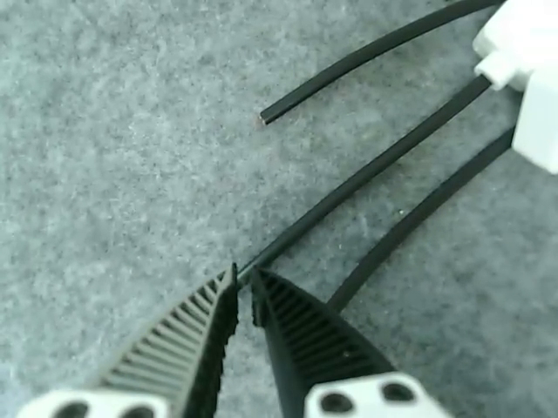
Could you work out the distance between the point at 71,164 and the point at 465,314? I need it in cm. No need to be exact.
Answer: Approximately 15 centimetres.
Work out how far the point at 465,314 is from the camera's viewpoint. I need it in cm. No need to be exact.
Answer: Approximately 14 centimetres.
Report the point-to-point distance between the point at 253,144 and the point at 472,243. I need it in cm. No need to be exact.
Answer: Approximately 8 centimetres.
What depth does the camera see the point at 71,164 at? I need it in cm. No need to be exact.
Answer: Approximately 14 centimetres.
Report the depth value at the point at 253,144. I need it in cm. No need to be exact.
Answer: Approximately 14 centimetres.
